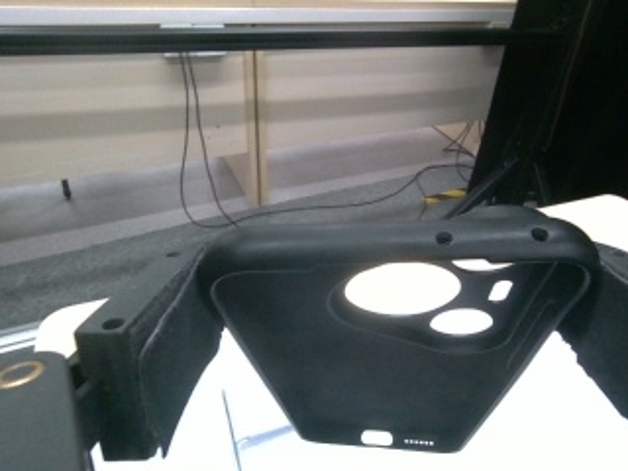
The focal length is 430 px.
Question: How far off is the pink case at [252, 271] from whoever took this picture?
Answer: Not in frame.

Question: Where in the image do you see a black phone case, and how far from the camera (in millimeters)?
Answer: [393, 377], 115 mm

Question: please estimate depth for the spot at pixel [161, 150]
Answer: 1427 mm.

